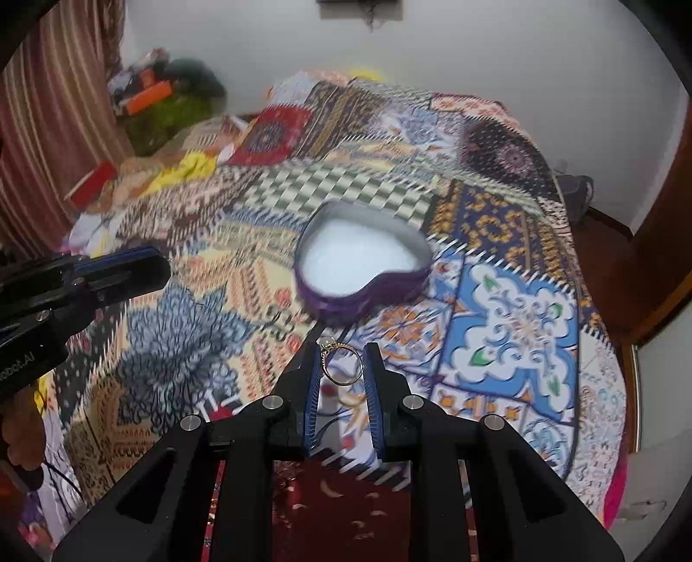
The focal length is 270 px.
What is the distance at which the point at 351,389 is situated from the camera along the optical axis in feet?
0.49

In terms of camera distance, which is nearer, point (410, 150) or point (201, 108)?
point (410, 150)

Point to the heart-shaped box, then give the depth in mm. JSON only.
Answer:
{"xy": [363, 259], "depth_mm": 192}

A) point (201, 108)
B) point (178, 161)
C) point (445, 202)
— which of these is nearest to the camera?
point (445, 202)

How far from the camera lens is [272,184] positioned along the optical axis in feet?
0.95

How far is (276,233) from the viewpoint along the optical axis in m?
0.24

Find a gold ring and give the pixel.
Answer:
(341, 362)

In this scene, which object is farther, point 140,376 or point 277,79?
point 277,79

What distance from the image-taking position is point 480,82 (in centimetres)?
90.1

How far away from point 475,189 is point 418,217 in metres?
0.11

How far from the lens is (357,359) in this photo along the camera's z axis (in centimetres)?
16.2

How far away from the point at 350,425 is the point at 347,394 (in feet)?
0.06

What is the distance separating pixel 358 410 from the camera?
5.46 inches

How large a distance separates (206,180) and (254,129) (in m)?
0.36

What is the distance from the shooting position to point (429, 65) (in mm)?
933

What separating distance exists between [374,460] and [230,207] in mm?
283

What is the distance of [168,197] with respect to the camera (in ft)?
0.99

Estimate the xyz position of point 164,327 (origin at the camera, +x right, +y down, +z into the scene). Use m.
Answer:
(-0.144, 0.035, 0.187)

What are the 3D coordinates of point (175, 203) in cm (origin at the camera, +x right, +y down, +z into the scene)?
(-21.2, -10.7, 29.2)
